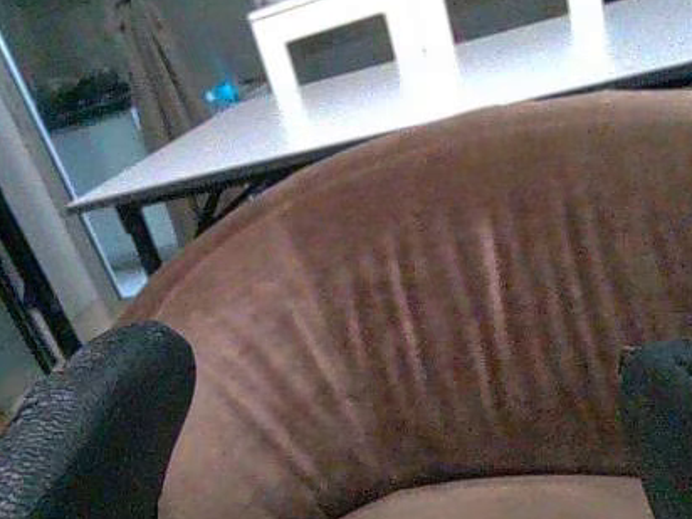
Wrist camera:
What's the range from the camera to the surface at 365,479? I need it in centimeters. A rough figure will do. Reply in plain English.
Seen from the camera, the surface at 365,479 lies at a depth of 74 cm.

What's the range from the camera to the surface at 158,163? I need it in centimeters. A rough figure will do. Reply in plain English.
Seen from the camera, the surface at 158,163 lies at a depth of 112 cm.

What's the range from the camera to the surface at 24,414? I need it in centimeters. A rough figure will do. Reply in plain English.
Seen from the camera, the surface at 24,414 lies at a depth of 7 cm.

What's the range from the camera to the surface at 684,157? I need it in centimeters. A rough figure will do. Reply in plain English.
Seen from the camera, the surface at 684,157 lies at a depth of 61 cm.

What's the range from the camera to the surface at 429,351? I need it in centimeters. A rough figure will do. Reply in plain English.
Seen from the camera, the surface at 429,351 lies at a depth of 70 cm.

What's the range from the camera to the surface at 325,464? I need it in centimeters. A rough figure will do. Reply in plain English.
Seen from the camera, the surface at 325,464 lies at a depth of 72 cm.

